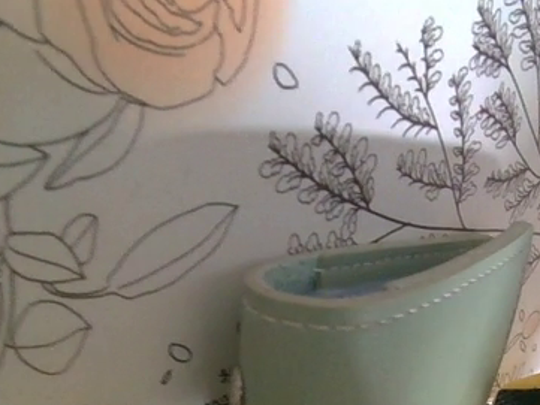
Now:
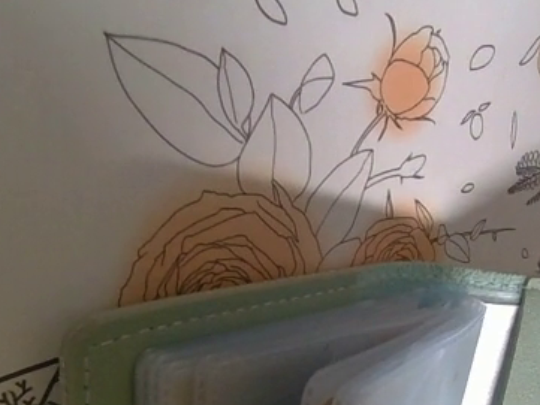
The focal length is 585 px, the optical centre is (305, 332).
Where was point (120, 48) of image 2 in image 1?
out of view
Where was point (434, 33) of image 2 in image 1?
out of view
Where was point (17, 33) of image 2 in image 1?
out of view
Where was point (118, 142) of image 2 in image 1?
out of view
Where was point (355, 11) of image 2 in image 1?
out of view
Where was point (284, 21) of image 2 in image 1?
out of view
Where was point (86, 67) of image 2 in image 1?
out of view
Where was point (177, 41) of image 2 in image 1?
out of view
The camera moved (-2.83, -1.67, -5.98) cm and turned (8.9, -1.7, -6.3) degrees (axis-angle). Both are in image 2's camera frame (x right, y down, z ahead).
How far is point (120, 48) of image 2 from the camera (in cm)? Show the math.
In image 1: out of view, so can't triangulate
Depth ≈ 7.8 cm
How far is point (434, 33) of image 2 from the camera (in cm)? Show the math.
In image 1: out of view, so can't triangulate
Depth ≈ 11.2 cm
